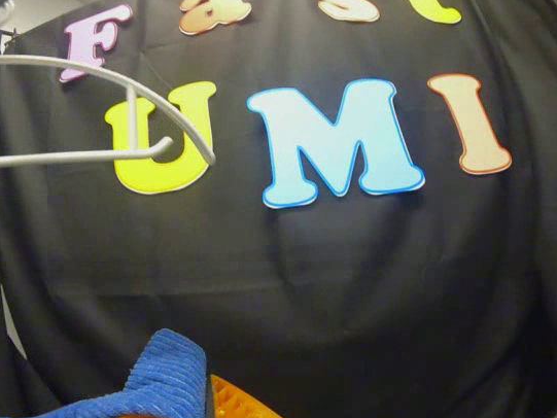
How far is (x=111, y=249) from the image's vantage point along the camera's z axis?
711 mm

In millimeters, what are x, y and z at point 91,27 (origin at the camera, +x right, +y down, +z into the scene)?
(-559, -702, 801)

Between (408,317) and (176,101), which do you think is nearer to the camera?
(408,317)

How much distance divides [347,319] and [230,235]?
12.71 inches

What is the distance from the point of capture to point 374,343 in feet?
2.107

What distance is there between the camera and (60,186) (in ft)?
2.468

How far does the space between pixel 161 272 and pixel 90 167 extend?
37.3 cm

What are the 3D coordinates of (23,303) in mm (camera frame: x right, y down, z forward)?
(-724, 310, 707)

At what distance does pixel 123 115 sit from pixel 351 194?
1.978 feet

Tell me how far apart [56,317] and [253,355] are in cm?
56.4

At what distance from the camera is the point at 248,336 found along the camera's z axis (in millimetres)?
657

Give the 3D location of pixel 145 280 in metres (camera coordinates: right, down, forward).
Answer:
(-0.298, 0.186, 0.692)

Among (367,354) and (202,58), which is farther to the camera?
(202,58)

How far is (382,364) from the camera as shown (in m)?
0.641

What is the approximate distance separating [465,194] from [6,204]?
1237 mm

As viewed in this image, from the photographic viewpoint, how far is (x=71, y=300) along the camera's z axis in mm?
691

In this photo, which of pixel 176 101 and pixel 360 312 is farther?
pixel 176 101

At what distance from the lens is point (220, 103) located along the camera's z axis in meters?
0.744

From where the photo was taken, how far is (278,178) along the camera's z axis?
2.269 feet

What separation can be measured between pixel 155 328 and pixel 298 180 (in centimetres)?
49.4

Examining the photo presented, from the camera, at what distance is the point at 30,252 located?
2.373 ft
